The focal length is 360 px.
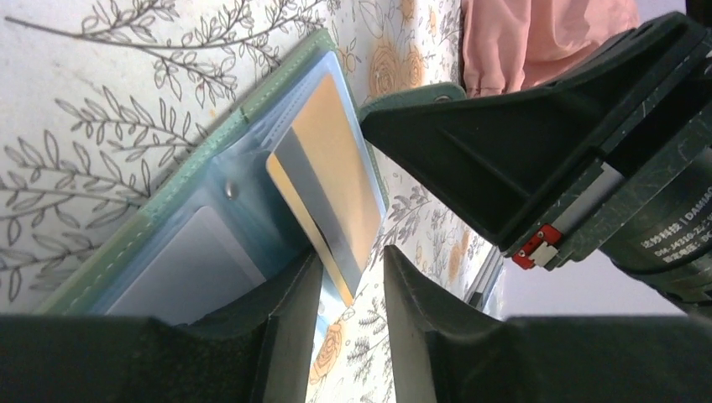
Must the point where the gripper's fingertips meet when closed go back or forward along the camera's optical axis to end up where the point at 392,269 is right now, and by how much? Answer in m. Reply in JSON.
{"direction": "back", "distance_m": 0.025}

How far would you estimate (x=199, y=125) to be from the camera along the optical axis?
103mm

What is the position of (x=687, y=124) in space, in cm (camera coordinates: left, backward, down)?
(-10.6, -11.5, -2.6)

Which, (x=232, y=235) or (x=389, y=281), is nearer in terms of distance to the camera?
(x=232, y=235)

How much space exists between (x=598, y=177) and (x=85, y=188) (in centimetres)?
15.4

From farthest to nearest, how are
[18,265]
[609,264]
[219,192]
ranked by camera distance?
[609,264], [219,192], [18,265]

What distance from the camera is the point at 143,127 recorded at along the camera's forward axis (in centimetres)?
8.9

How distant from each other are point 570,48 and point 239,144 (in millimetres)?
321

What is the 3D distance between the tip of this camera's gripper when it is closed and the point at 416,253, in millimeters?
126

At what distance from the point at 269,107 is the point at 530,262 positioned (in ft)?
0.374

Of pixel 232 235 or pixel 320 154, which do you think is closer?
pixel 232 235

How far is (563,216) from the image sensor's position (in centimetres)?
13.4

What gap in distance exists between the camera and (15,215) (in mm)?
70

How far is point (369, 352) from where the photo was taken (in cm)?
21.1

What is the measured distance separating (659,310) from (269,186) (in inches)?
26.26

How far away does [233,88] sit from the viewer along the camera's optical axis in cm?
11.2

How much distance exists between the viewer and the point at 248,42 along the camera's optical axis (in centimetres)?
11.5

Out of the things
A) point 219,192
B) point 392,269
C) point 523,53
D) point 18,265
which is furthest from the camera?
point 523,53

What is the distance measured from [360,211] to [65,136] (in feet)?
0.369

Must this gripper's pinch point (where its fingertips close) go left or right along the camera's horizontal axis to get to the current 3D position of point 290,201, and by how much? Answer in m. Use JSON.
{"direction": "left", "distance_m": 0.020}

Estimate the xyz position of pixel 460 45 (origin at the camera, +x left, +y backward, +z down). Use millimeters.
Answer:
(-90, -315, -140)

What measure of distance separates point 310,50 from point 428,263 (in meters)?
0.200

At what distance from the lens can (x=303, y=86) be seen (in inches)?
4.89

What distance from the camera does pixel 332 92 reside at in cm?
13.5

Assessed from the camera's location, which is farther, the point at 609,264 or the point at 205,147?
the point at 609,264

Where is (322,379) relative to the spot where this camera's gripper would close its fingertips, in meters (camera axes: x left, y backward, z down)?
(0.014, -0.021, 0.064)

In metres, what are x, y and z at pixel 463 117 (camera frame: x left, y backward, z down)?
(-0.043, -0.148, -0.036)
